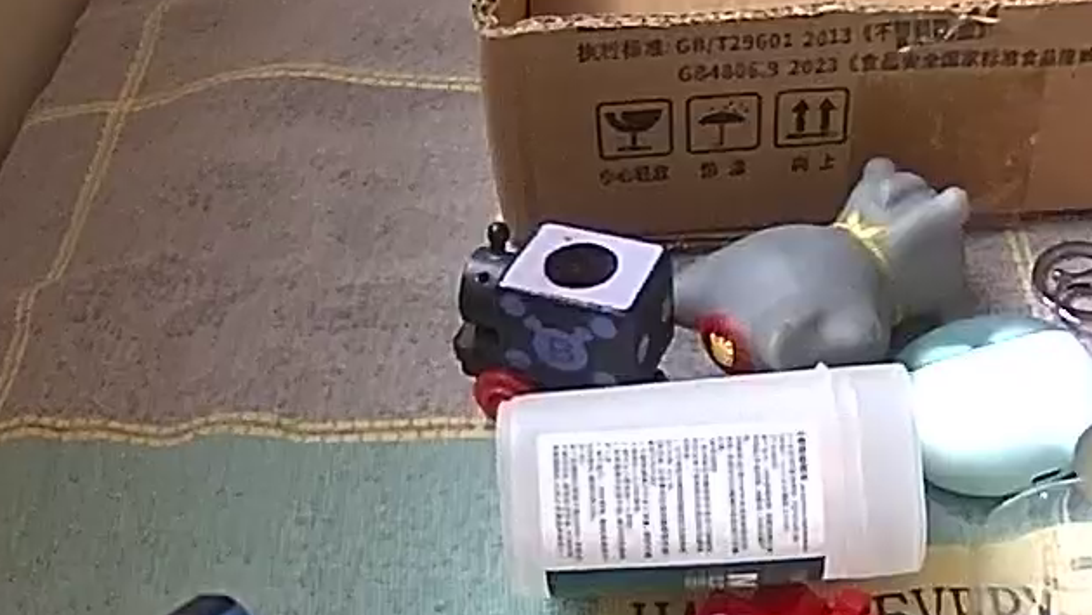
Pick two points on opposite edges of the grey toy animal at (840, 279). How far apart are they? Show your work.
True size ≈ 7.7 cm
Edge pixels: (709, 352), (967, 209)
Apparent size = √((967 − 709)² + (352 − 209)²) = 295 px
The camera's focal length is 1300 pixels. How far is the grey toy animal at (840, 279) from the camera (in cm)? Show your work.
Depth = focal length × true size ÷ apparent size = 1300 × 7.7 ÷ 295 = 33.9 cm
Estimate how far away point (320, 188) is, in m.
0.40
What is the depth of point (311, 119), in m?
0.42
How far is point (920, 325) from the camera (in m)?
0.34
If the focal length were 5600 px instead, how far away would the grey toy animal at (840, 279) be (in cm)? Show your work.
Depth = focal length × true size ÷ apparent size = 5600 × 7.7 ÷ 295 = 146.2 cm
